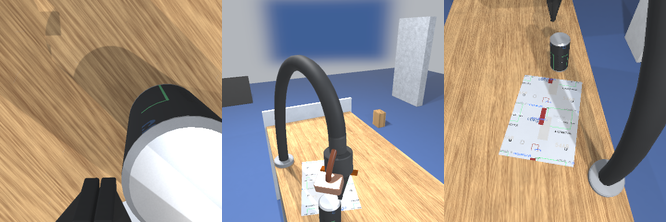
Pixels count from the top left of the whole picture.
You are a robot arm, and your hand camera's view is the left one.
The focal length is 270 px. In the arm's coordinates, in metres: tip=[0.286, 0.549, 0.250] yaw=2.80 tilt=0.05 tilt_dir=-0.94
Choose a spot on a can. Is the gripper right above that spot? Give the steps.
Can: pixel (185, 161)
Going straight down, the gripper lands at: (124, 102)
Error right in the image ≈ 0.034 m
Error up in the image ≈ -0.004 m
Image right, in the arm's axes = (cos(yaw), sin(yaw)) = (cos(2.80), sin(2.80)) = (-0.942, 0.335)
Image up, in the arm's axes = (-sin(yaw), cos(yaw)) = (-0.335, -0.942)
Move = error right × image right + error up × image up = 0.034 × (-0.942, 0.335) + (-0.004) × (-0.335, -0.942) = (-0.031, 0.015) m
Goal = tip + move = (0.286, 0.549) + (-0.031, 0.015) = (0.255, 0.564) m
Length of the move = √((-0.031)² + 0.015²) = 0.034 m
Lined up (within 0.02 m)? 0.034 ≥ 0.02, so no
